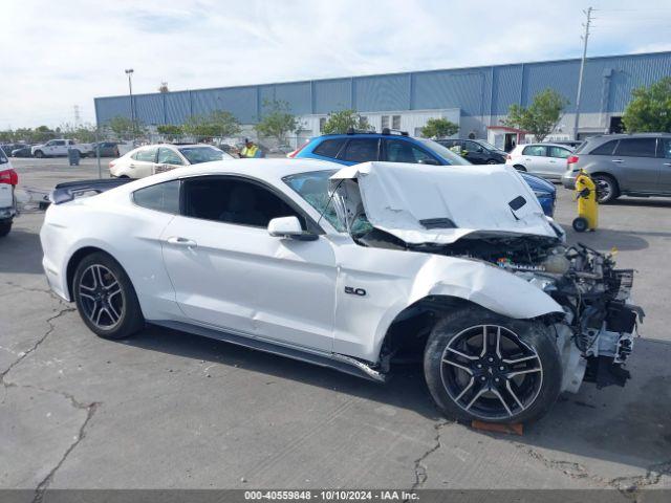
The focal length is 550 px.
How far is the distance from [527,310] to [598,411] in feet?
3.57

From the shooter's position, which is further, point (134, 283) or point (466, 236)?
point (134, 283)

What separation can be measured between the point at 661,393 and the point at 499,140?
150 ft

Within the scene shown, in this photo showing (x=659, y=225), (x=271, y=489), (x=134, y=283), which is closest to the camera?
(x=271, y=489)

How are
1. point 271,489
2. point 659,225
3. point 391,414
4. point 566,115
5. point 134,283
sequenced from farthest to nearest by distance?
point 566,115
point 659,225
point 134,283
point 391,414
point 271,489

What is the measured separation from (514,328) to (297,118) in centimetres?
6020

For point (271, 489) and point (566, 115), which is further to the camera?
point (566, 115)

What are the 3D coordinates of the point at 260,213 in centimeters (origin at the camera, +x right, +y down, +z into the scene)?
(-56, -29, 412)

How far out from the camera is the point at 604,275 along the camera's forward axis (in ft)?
12.3

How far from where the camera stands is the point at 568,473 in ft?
9.91

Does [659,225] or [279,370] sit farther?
[659,225]

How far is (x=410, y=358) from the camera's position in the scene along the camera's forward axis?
3.76 metres

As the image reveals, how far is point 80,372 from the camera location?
426cm

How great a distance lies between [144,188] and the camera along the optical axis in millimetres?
4684

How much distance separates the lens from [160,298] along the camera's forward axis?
4.44 metres

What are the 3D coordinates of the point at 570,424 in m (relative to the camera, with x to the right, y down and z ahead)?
(1.50, 1.11, 3.52)

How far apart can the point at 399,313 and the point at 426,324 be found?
0.39 metres

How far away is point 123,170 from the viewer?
15477 mm

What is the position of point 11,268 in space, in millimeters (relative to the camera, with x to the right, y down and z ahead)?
(-4438, 237, 7543)

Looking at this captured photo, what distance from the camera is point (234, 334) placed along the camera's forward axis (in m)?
4.20

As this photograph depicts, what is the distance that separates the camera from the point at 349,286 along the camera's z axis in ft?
11.8

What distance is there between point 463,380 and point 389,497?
3.10 ft

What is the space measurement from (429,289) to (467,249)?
659mm
